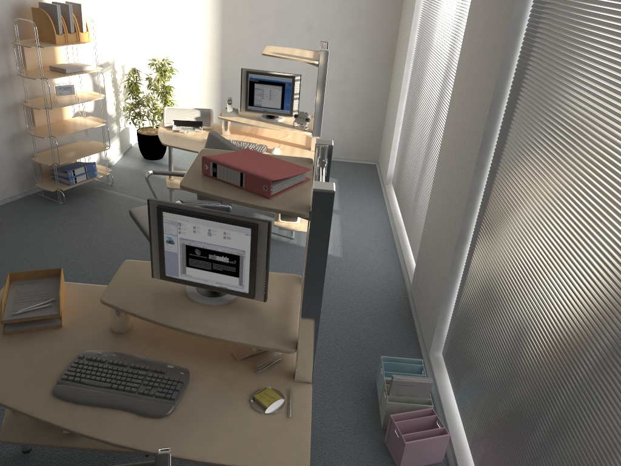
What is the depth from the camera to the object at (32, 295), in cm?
237.8
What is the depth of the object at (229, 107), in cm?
476.8
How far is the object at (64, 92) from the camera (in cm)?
476.3
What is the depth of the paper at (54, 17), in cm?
448.1
